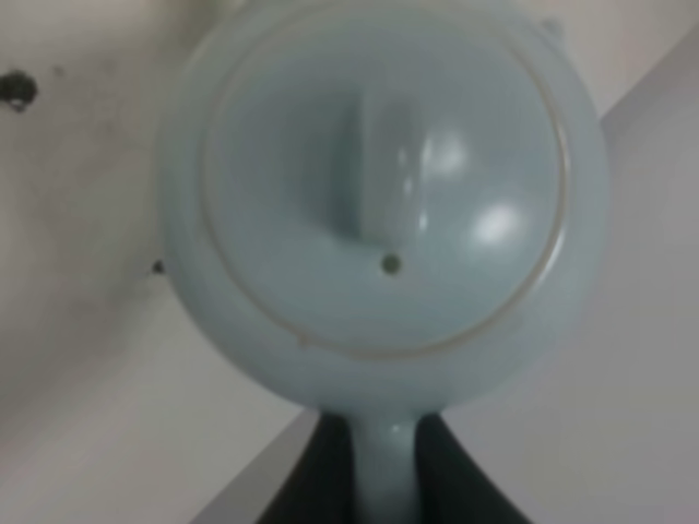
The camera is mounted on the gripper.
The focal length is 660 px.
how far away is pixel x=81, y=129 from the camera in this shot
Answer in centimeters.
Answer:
16.8
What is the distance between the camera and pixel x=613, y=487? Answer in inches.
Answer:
16.4
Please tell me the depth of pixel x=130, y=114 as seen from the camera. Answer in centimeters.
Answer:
17.6
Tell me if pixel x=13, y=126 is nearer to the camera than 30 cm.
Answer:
Yes.
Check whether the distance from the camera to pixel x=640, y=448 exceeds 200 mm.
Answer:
Yes.
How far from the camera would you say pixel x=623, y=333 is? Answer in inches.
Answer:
17.8
